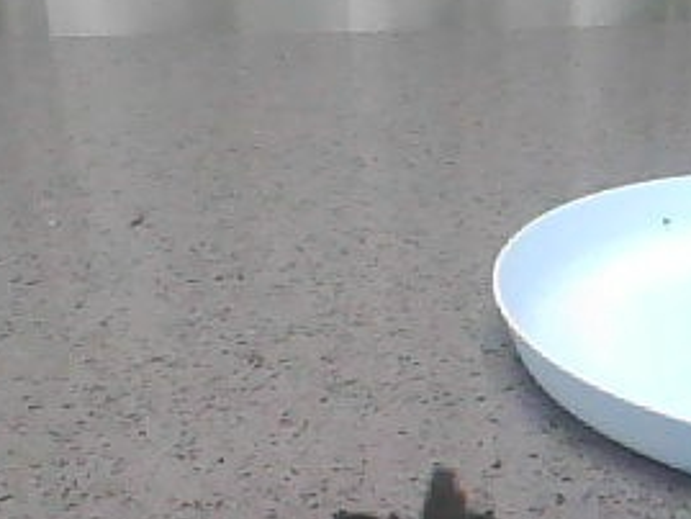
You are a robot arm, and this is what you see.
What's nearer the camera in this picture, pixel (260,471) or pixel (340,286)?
Pixel (260,471)
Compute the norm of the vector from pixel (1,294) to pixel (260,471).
14.4 cm
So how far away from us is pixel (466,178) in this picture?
49.4 cm
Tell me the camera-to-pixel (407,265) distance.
41.2 cm
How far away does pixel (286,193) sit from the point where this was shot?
48.5 cm
